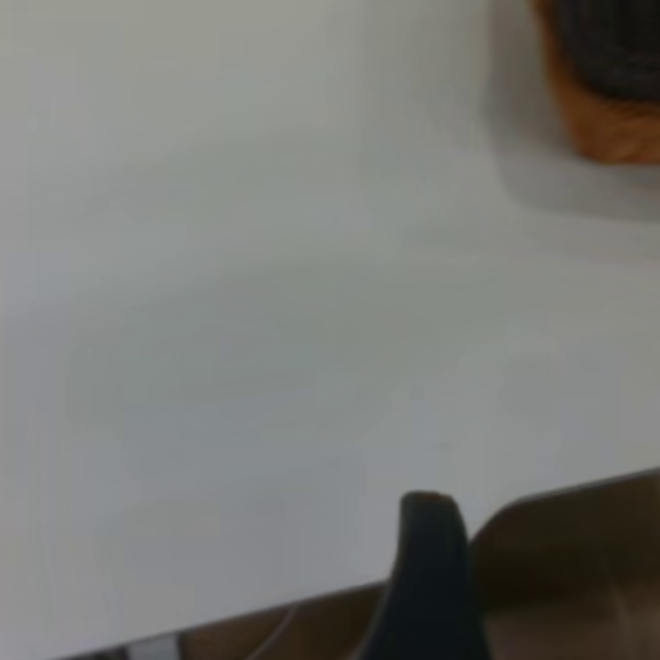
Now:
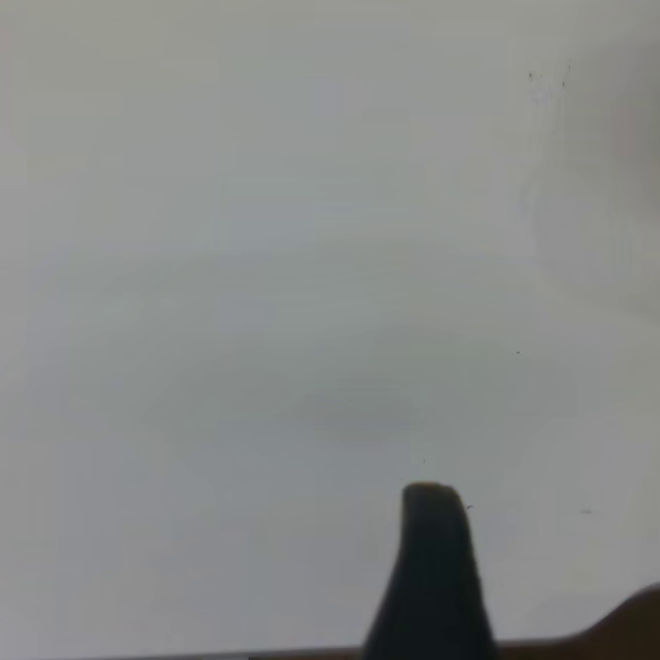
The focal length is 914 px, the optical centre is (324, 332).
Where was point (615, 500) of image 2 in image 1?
[467, 434]
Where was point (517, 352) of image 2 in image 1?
[358, 307]
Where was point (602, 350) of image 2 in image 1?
[437, 292]
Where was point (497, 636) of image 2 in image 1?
[377, 583]
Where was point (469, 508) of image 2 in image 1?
[334, 467]
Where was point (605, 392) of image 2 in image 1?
[444, 332]
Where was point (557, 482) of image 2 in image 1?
[412, 427]
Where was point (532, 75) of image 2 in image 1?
[333, 19]
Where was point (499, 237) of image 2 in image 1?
[325, 193]
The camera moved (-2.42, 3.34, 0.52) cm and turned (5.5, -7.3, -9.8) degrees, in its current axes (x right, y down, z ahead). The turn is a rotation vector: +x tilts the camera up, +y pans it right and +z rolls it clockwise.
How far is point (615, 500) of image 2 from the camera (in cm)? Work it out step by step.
Same point in image 1: (467, 434)
Lens distortion: small
Corrected for the turn = (467, 434) rotated by (-5.5, 7.3, 9.8) degrees = (564, 562)
Shift in y = 562 - 500 = 62 px
Pixels from centre = 562 - 332 = 230 px
Depth = (focal length * move down - pixels from centre * move ahead) / shift = (914 * 3.34 - 230 * 0.52) / 62 = (3052.76 - 119.6) / 62 = 2933.16 / 62 = 47.3 cm
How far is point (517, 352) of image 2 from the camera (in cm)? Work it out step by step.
Same point in image 1: (358, 307)
Lens distortion: small
Corrected for the turn = (358, 307) rotated by (-5.5, 7.3, 9.8) degrees = (472, 411)
Shift in y = 411 - 352 = 59 px
Pixels from centre = 411 - 332 = 79 px
Depth = (focal length * move down - pixels from centre * move ahead) / shift = (914 * 3.34 - 79 * 0.52) / 59 = (3052.76 - 41.08) / 59 = 3011.68 / 59 = 51.0 cm
